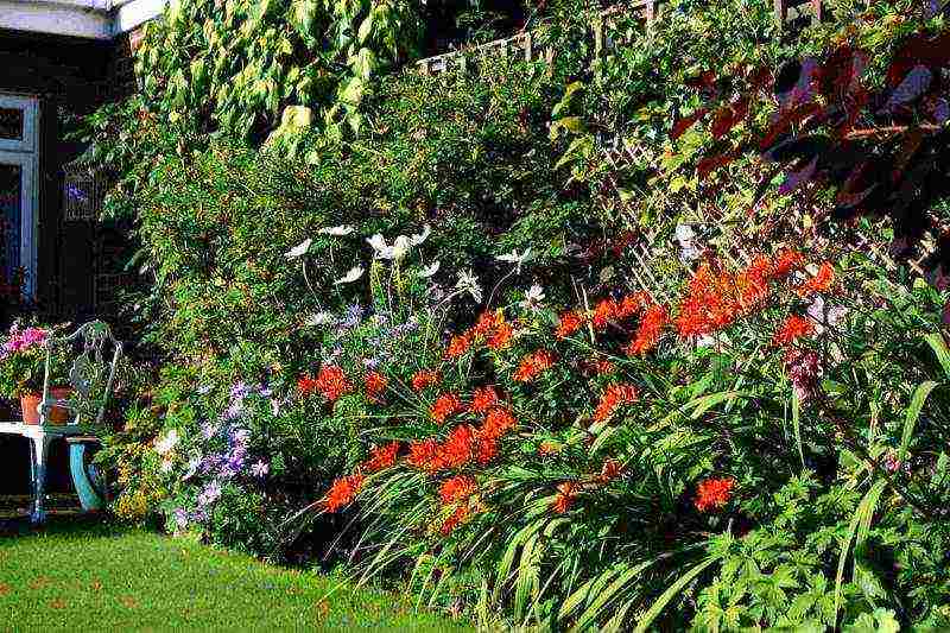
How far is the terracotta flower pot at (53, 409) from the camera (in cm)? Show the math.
Opposite edges: (20, 407), (69, 407)
True span ≈ 26.2 cm
Span in the image = 69 - 20 = 49 px
Focal length ≈ 1340 px
Distance from the camera = focal length * true span / span in the image = 1340 * 26.2 / 49 = 716.5 cm
